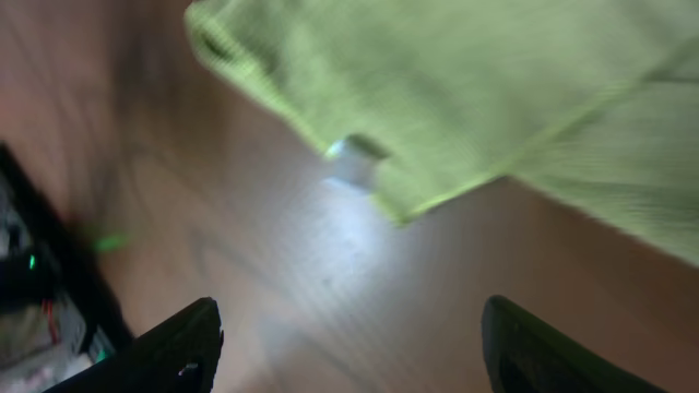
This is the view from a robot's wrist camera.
Question: Within 5 centimeters, is the end effector aimed at the cloth @ [474, 83]?
Answer: no

